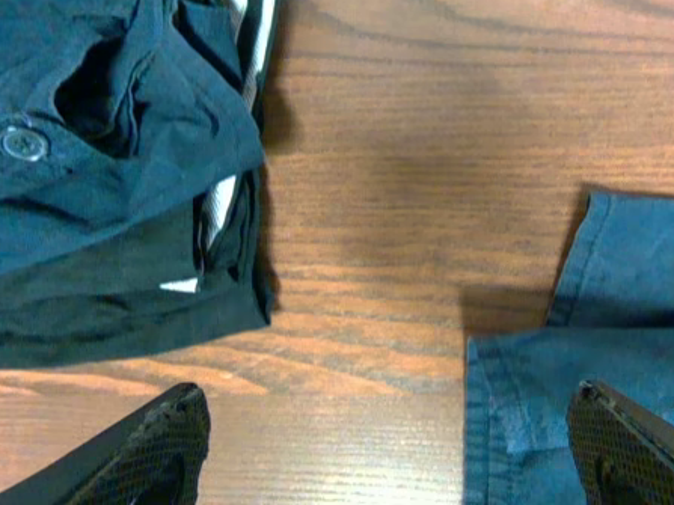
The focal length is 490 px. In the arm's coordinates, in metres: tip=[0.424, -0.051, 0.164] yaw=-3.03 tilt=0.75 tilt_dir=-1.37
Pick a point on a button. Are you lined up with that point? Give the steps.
Button: at (21, 142)
Spot straight below the gripper: (413, 389)
Gap right in the image: about -0.164 m
Gap up in the image: about 0.100 m
Image right, in the arm's axes = (cos(yaw), sin(yaw)) = (cos(-3.03), sin(-3.03)) = (-0.994, -0.111)
Image up, in the arm's axes = (-sin(yaw), cos(yaw)) = (0.111, -0.994)
Move = gap right * image right + gap up * image up = -0.164 * (-0.994, -0.111) + 0.100 * (0.111, -0.994) = (0.174, -0.081) m
Goal = tip + move = (0.424, -0.051) + (0.174, -0.081) = (0.598, -0.132) m
Distance to move = sqrt(0.174^2 + (-0.081)^2) = 0.192 m
Lined up (within 0.02 m)? 0.192 >= 0.02, so no
